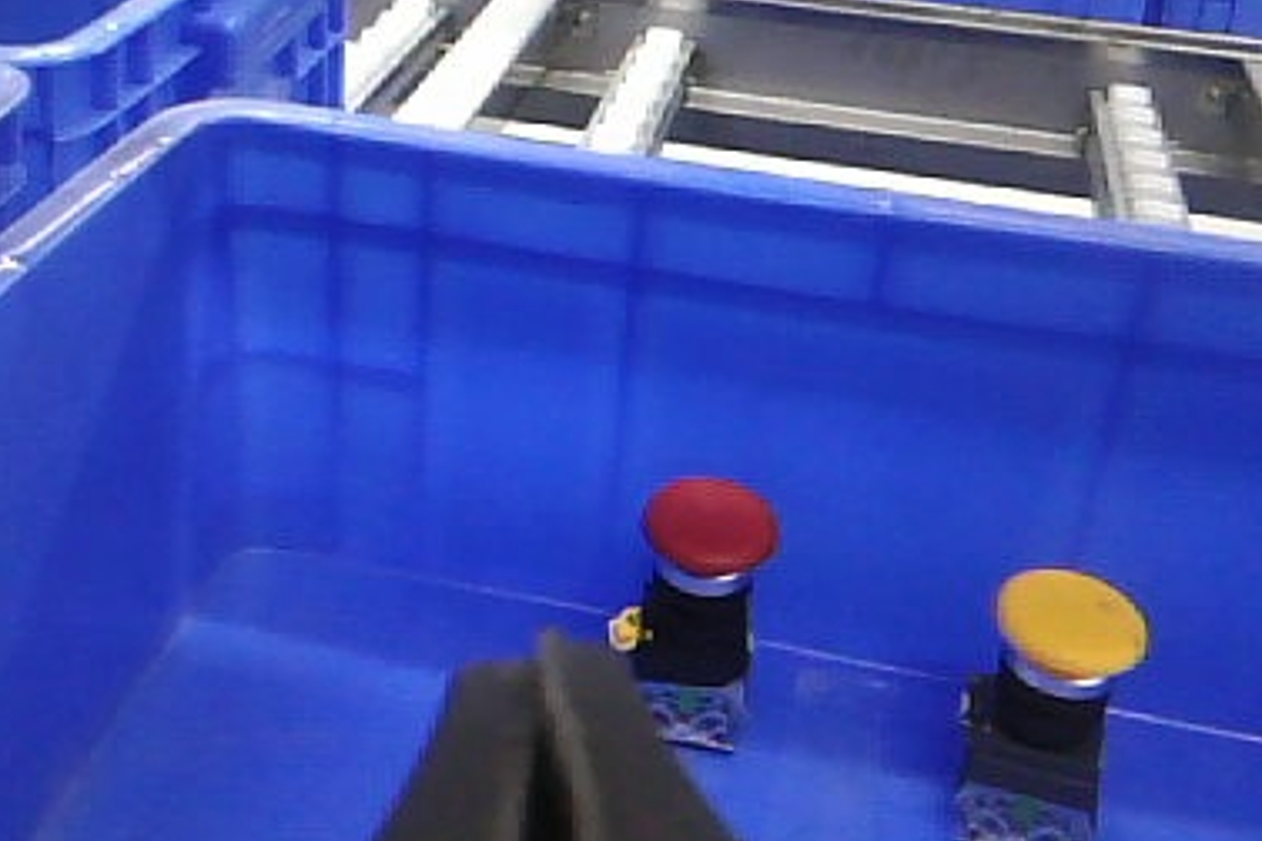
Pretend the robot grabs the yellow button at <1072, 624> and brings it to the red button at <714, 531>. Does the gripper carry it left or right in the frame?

left

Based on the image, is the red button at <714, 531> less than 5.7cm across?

yes

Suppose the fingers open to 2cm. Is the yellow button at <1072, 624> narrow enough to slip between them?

no

